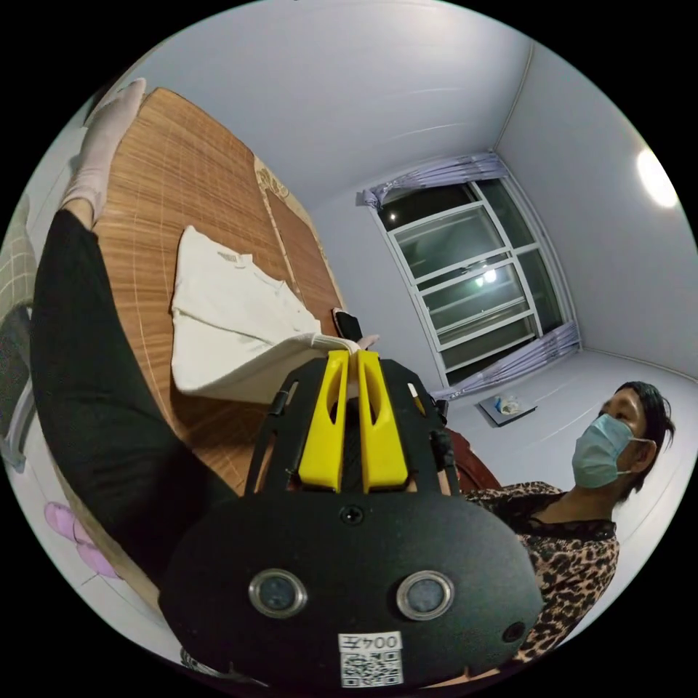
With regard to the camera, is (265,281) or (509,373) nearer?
(265,281)

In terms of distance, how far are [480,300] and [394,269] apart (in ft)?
3.983

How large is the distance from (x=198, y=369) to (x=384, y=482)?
405mm

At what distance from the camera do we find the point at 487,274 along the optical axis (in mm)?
2245

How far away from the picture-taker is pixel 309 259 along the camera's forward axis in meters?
1.233

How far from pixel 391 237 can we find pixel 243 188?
2.077 meters

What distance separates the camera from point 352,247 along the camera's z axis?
2.441 m

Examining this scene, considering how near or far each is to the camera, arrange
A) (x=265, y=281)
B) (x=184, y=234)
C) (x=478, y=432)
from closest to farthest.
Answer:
(x=184, y=234) < (x=265, y=281) < (x=478, y=432)

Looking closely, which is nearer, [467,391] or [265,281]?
[265,281]

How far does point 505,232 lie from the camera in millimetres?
2054

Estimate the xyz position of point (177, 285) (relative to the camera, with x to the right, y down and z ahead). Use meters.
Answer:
(-0.368, -0.148, 0.321)

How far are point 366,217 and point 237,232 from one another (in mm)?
2315

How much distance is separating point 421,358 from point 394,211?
2.014 meters

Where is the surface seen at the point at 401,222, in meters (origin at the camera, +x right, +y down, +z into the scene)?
(0.655, -1.787, 2.369)

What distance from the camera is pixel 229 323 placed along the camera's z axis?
16.78 inches

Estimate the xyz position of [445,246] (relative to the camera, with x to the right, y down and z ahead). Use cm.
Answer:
(121.4, -142.7, 231.7)

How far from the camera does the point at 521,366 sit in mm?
2103

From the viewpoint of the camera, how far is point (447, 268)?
2.341 m

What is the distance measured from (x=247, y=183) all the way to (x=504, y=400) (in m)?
2.973

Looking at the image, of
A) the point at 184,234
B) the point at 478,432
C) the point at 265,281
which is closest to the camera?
the point at 184,234

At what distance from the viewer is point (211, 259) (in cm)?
43.1

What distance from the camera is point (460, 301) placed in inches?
94.27
